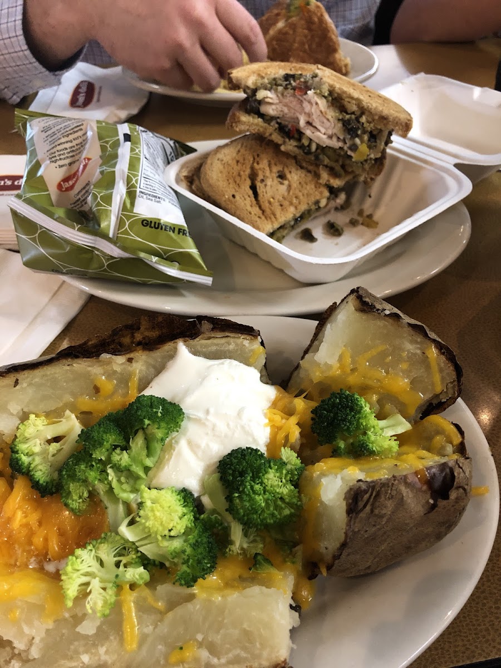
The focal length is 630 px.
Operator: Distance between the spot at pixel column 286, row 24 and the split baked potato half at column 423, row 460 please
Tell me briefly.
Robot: It's about 43.5 centimetres.
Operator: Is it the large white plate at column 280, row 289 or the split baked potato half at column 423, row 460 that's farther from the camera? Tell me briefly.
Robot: Looks like the large white plate.
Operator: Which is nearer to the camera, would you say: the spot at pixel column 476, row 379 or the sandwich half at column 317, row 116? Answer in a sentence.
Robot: The closer one is the spot at pixel column 476, row 379.
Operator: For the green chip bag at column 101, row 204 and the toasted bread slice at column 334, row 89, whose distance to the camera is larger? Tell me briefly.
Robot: My answer is the toasted bread slice.
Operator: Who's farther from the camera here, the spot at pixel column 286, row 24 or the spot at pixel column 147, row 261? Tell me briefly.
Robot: It would be the spot at pixel column 286, row 24.
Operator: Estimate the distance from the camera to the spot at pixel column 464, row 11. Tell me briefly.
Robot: I'd estimate 61.6 centimetres.
